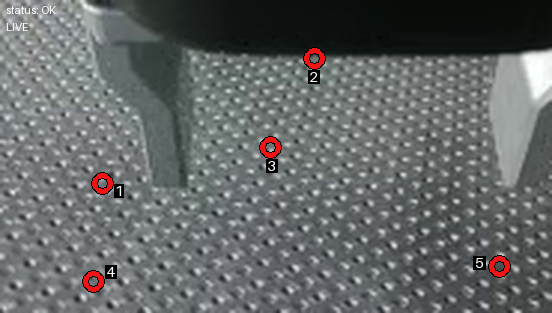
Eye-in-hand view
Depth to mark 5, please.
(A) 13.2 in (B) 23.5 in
B
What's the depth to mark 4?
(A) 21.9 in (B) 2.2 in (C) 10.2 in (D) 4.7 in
A
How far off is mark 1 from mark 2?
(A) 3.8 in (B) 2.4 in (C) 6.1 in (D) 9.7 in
D
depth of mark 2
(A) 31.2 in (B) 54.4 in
A
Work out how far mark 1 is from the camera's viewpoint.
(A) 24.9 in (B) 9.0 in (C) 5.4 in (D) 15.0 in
A
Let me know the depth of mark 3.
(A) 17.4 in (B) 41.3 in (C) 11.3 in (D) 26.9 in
D
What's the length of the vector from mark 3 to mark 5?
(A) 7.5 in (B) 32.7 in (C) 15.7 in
A
